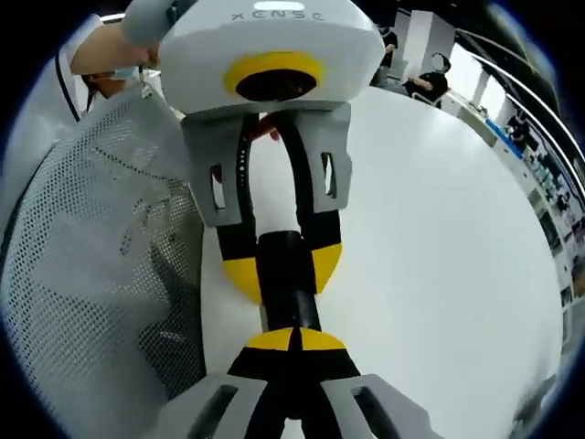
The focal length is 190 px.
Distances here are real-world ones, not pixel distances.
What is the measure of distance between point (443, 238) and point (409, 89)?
2.026 metres

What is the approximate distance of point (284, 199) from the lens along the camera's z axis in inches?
7.91

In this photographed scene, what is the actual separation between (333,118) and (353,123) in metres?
0.287

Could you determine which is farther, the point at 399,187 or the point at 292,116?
the point at 399,187

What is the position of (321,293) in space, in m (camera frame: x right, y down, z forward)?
(0.022, 0.049, 0.153)

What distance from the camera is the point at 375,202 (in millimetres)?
208

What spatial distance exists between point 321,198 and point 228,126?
6.5 centimetres

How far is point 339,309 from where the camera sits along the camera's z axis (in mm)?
146

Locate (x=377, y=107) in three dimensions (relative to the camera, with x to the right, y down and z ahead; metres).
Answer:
(0.223, -0.338, 0.396)

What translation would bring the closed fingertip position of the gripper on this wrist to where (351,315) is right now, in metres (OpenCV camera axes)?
(0.036, 0.011, 0.016)

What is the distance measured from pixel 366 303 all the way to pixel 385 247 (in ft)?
0.203

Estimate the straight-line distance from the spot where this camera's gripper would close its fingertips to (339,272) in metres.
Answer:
0.051

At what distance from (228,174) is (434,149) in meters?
0.433

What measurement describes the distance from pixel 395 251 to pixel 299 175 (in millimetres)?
131

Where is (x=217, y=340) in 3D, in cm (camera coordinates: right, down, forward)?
(-6.0, 8.3, 12.5)

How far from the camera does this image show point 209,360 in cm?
11.5

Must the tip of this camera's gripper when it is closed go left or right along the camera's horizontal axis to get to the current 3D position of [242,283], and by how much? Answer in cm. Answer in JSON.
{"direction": "left", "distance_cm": 4.6}

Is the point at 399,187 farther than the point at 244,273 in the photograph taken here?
Yes

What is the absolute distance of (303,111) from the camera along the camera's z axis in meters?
0.085

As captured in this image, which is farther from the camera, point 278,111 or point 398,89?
point 398,89

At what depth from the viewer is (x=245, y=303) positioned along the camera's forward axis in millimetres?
143

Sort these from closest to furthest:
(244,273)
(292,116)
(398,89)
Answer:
(292,116), (244,273), (398,89)

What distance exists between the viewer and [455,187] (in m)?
0.246

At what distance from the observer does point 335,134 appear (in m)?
0.093

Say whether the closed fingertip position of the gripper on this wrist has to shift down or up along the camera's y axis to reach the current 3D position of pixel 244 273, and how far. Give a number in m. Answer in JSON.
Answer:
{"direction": "up", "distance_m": 0.030}

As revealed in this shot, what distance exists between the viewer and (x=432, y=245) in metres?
0.182

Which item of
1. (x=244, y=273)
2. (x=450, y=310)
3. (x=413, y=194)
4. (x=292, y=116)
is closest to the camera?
(x=292, y=116)
